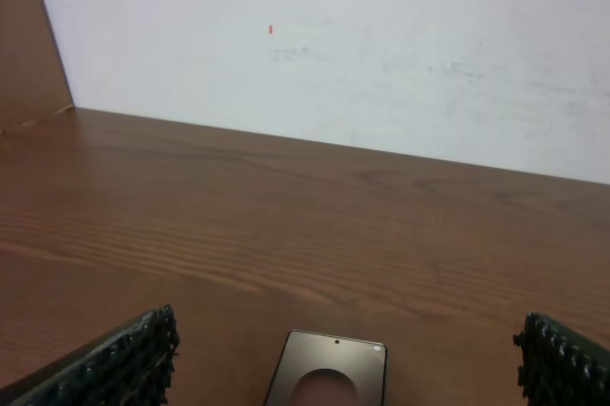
- Distance of the phone @ (329, 367) from the lens?
- 0.259 m
- Is the phone @ (329, 367) on the gripper's right or left side?
- left
- On the wrist camera, does the arm need to shift up or down to be pointed dead at the phone @ (329, 367)?
- down
